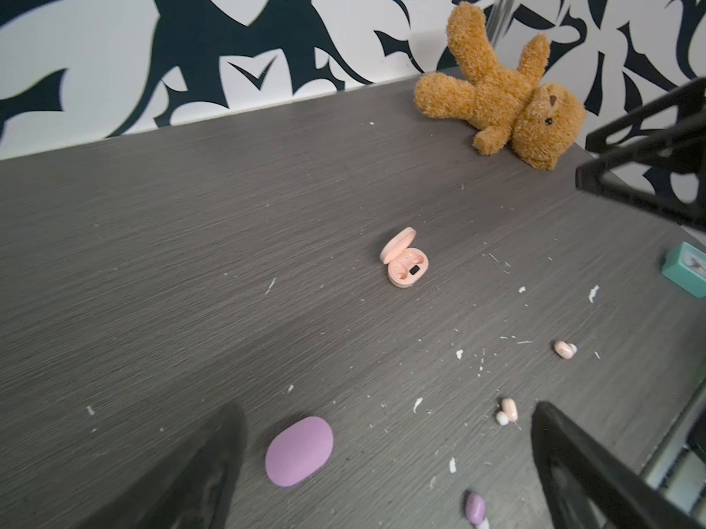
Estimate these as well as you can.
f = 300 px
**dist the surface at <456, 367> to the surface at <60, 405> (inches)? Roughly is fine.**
15 in

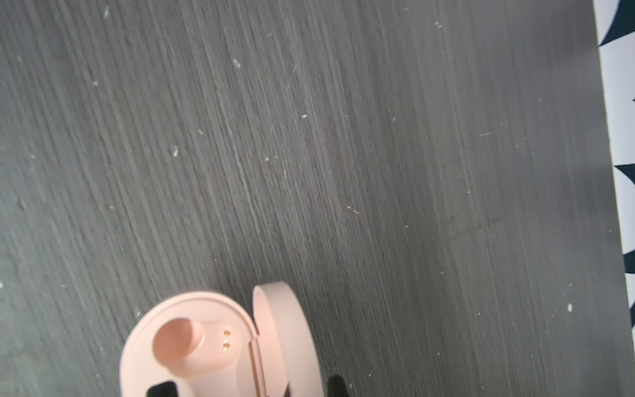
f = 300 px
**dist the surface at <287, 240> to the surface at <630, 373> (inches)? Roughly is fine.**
17 in

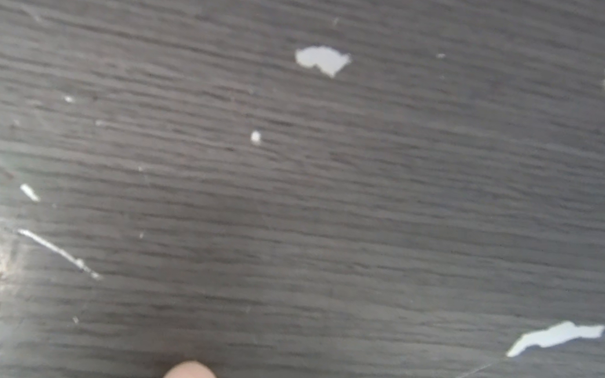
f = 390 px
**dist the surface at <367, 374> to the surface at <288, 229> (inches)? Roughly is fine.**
2 in

